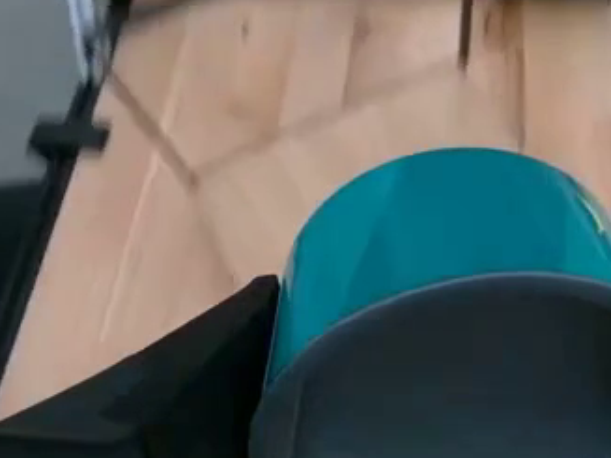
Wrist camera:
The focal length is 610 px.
depth margin pixel [111, 266] over the teal can at [473, 341]	35.3 centimetres
pixel [204, 21] depth	50.7 centimetres
distance from pixel [180, 195] to the teal can at [473, 341]	38.3 centimetres
pixel [438, 386] camera depth	8.8 centimetres
camera distance difference pixel [301, 32] vs pixel [522, 157]	39.9 centimetres
camera range to pixel [58, 152]	48.1 centimetres
depth reading for pixel [180, 195]	44.8 centimetres
